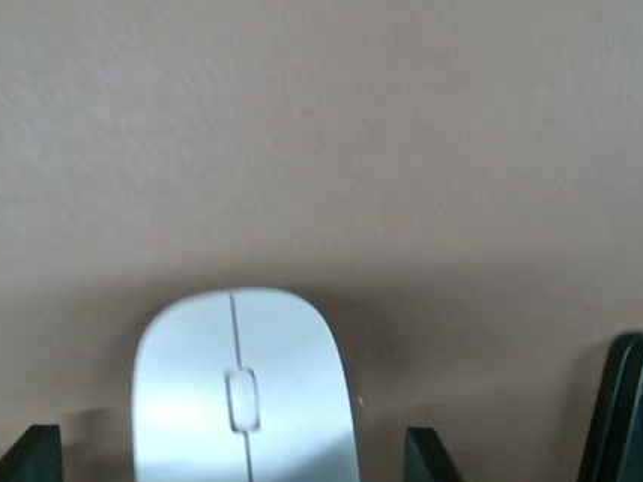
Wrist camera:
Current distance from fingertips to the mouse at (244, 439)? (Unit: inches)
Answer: It measures 0.7 inches.
